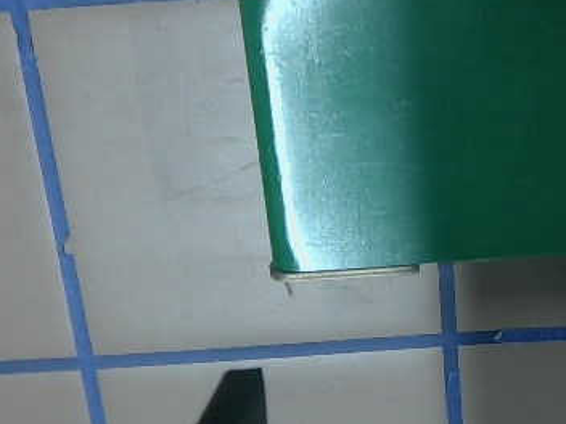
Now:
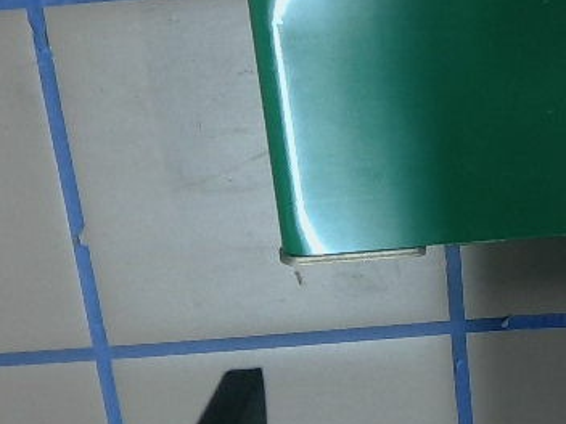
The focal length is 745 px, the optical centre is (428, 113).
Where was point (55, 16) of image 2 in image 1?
[40, 21]
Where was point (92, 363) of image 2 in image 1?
[77, 373]
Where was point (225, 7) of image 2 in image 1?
[216, 13]
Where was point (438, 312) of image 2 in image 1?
[429, 325]
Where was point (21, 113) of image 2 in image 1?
[5, 119]
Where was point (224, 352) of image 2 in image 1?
[212, 363]
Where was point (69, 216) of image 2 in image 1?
[54, 224]
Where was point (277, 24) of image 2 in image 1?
[270, 34]
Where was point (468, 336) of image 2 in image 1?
[460, 348]
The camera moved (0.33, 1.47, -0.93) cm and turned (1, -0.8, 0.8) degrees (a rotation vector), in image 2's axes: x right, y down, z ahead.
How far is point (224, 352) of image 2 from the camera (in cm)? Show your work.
Same point in image 1: (212, 363)
Lens distortion: small
With the camera's turn undone = (212, 363) rotated by (-1, 0.8, -0.8) degrees = (226, 379)
Parallax in y = 379 − 352 = 27 px
Pixels from centre = 379 − 113 = 266 px
Depth = (focal length × move down − pixels from centre × move ahead) / parallax = (745 × 1.47 − 266 × (-0.93)) / 27 = (1095.15 − (-247.38)) / 27 = 1342.53 / 27 = 49.7 cm
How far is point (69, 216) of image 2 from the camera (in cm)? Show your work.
Same point in image 1: (54, 224)
Lens distortion: small
With the camera's turn undone = (54, 224) rotated by (-1, 0.8, -0.8) degrees = (68, 242)
Parallax in y = 242 − 216 = 26 px
Pixels from centre = 242 − 113 = 129 px
Depth = (focal length × move down − pixels from centre × move ahead) / parallax = (745 × 1.47 − 129 × (-0.93)) / 26 = (1095.15 − (-119.97)) / 26 = 1215.12 / 26 = 46.7 cm
